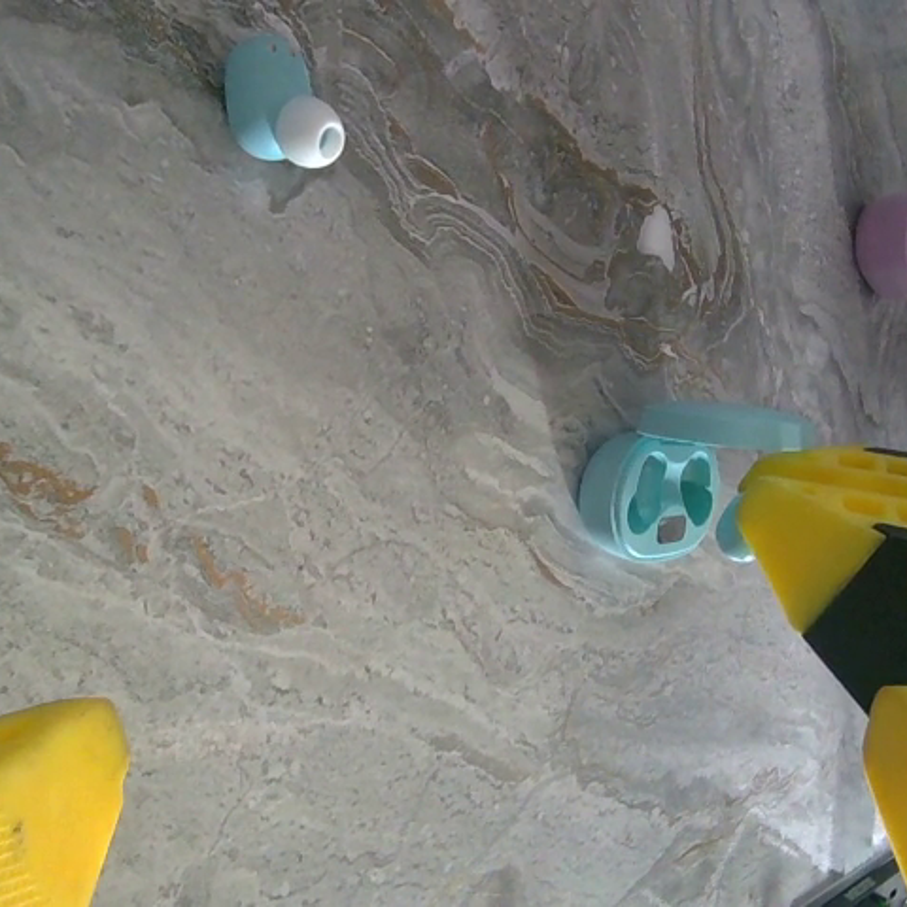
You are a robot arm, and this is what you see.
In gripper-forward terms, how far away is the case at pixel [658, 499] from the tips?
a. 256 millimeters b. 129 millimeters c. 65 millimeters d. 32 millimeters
b
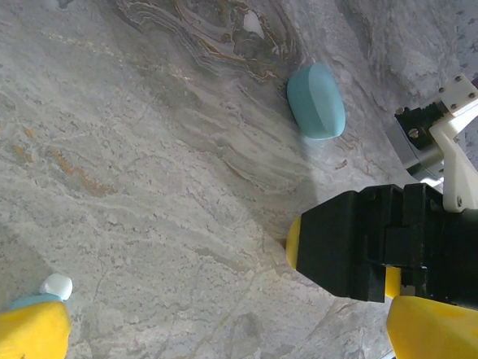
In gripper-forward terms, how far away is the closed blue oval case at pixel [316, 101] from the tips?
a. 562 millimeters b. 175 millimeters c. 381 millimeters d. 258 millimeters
b
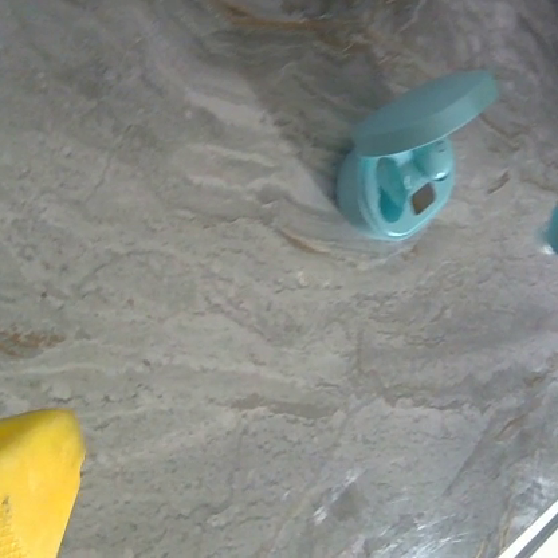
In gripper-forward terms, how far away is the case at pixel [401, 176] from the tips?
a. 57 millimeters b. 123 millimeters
b
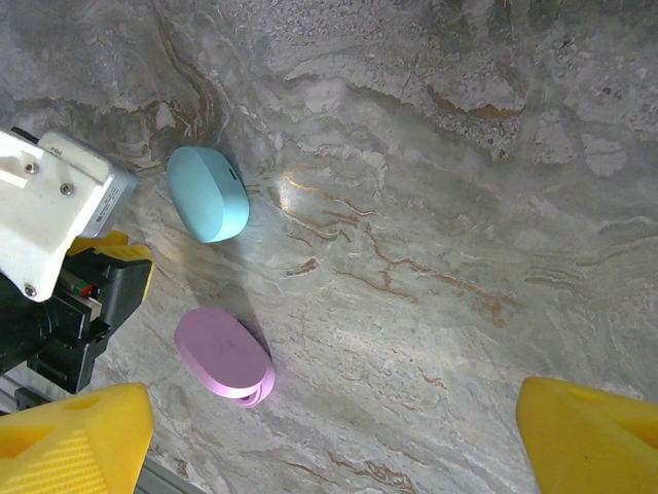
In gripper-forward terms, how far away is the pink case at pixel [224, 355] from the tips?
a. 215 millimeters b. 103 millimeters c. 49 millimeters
b
